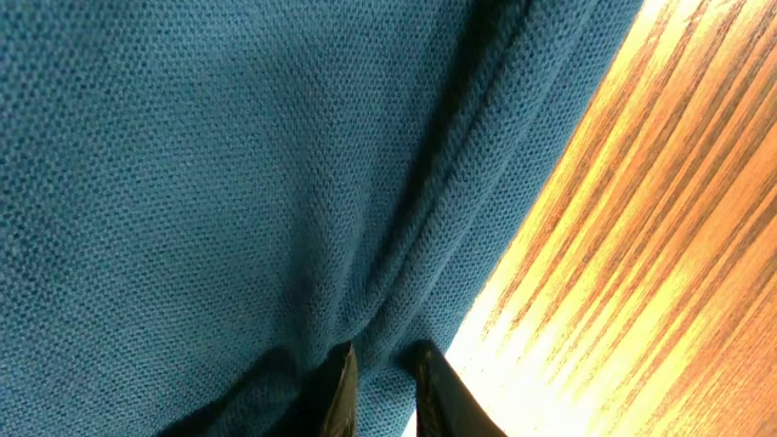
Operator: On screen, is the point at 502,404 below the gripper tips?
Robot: yes
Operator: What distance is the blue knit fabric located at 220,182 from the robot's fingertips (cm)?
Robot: 5.5
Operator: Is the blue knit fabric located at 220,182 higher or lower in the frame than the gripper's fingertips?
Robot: higher
